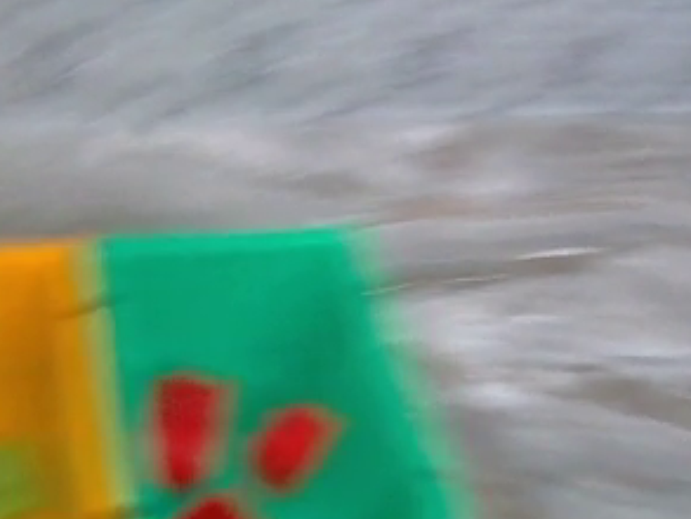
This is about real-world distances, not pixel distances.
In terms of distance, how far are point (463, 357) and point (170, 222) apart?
174 mm

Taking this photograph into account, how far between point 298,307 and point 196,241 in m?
0.061

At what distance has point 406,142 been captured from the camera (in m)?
0.594

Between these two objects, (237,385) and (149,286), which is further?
(237,385)

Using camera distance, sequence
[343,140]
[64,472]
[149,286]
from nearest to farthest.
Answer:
[64,472] → [149,286] → [343,140]

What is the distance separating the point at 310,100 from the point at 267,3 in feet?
0.275

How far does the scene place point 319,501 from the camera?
42.0 cm

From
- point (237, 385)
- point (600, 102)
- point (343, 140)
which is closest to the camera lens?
point (237, 385)

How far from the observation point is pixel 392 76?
0.597 m

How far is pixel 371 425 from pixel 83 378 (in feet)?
0.401

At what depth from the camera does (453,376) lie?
0.487m

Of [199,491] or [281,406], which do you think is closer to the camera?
[199,491]

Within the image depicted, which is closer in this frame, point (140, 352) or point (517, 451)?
point (140, 352)

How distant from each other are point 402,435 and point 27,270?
0.166 m

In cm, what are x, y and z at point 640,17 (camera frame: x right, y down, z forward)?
(19.5, -16.0, 61.6)

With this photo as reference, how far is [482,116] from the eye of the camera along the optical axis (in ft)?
2.071

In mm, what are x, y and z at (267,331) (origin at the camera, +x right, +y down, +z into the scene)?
(-37, 34, 440)

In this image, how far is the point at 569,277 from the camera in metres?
0.554

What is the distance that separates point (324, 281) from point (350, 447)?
0.246ft

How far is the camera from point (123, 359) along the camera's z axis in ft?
1.170

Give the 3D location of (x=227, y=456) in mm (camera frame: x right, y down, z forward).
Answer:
(-54, 90, 422)

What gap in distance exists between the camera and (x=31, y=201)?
1.614ft

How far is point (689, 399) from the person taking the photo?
51.6 centimetres
